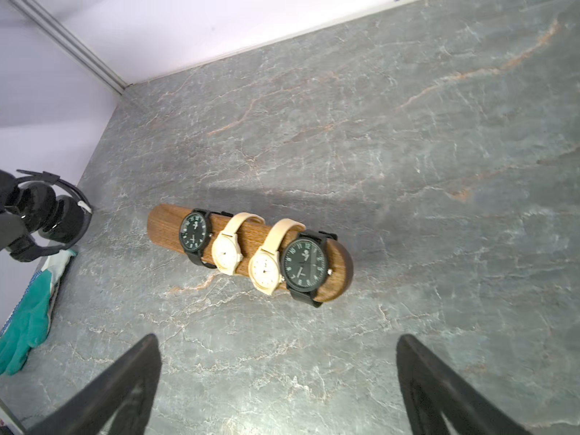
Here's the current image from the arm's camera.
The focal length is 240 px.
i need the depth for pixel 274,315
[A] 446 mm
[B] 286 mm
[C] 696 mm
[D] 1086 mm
B
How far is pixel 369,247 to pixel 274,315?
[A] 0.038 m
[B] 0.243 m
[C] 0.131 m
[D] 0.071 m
C
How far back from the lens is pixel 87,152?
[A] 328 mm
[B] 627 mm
B
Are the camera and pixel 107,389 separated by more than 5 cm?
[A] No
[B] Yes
B
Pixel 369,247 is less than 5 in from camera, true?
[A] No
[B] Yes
A
